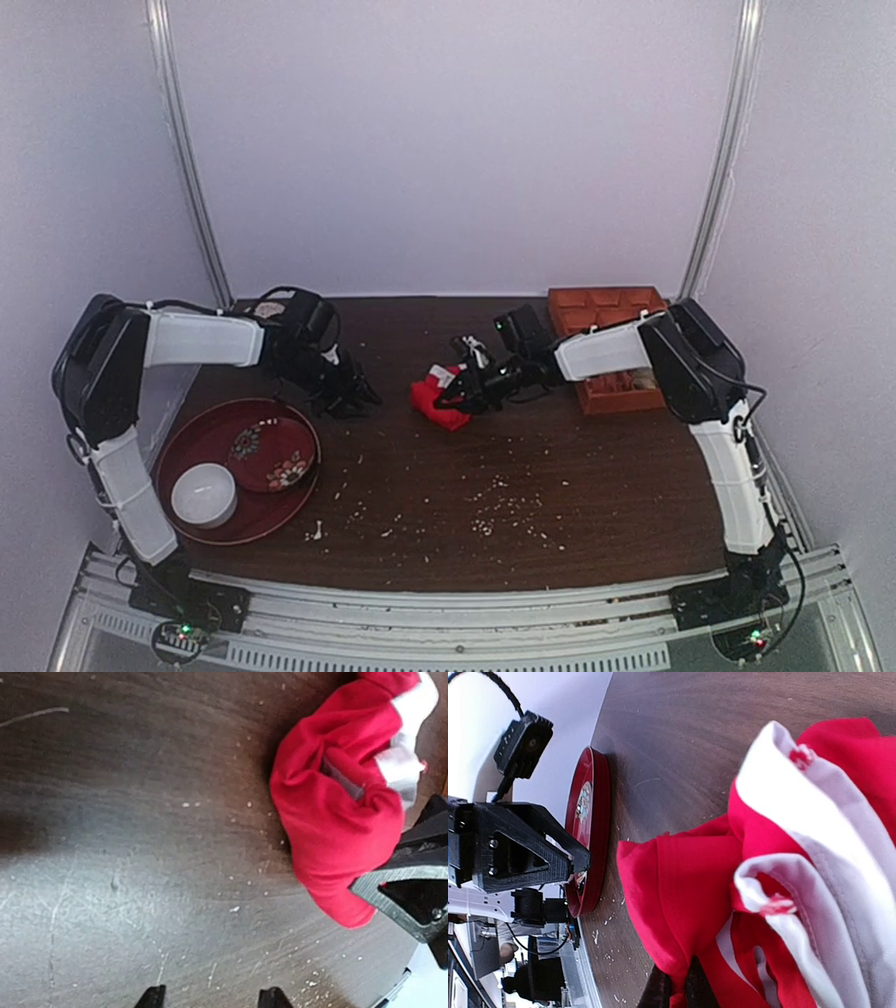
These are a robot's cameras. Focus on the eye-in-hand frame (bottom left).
Along the gripper's own axes, the underwear at <338, 805> is offset from the fingertips by 4.7 centimetres to the right, 3.3 centimetres up and 6.4 centimetres forward.
